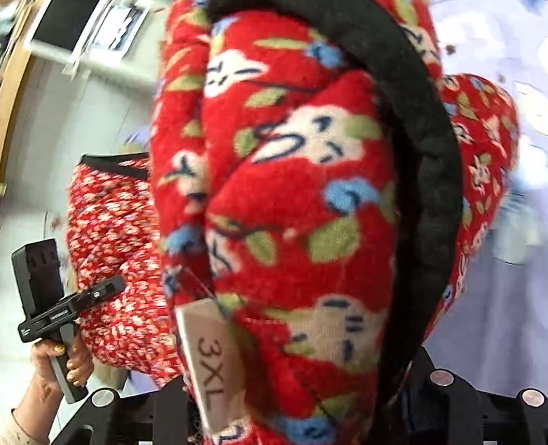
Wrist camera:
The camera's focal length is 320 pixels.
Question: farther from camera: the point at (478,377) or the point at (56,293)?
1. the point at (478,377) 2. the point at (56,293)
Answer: 2

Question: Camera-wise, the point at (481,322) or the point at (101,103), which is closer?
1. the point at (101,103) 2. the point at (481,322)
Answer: 2

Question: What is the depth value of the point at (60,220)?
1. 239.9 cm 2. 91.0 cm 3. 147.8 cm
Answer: 3

